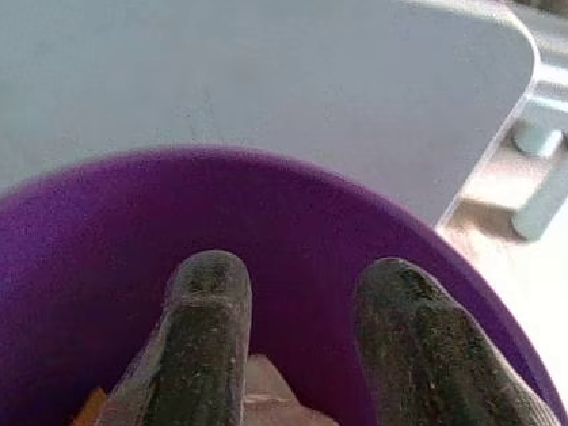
Operator: Hey, which is nearer the camera, the surface at (441,126) or the surface at (476,213)?
Robot: The surface at (441,126).
Operator: Is the surface at (39,37) less than 18 cm out from the lens? Reply YES or NO.
Robot: NO.
Operator: If I'm looking through this camera, how far away is the surface at (83,26), in cm?
Robot: 31.4 cm.
Operator: For this image, determine the depth of the surface at (312,67). In cm, please.
Robot: 33.4 cm.
Operator: Depth estimate for the surface at (46,80), please. In cm, please.
Robot: 33.7 cm.
Operator: distance the surface at (39,37) and the surface at (23,42)
In cm, please.
Robot: 1.1 cm.
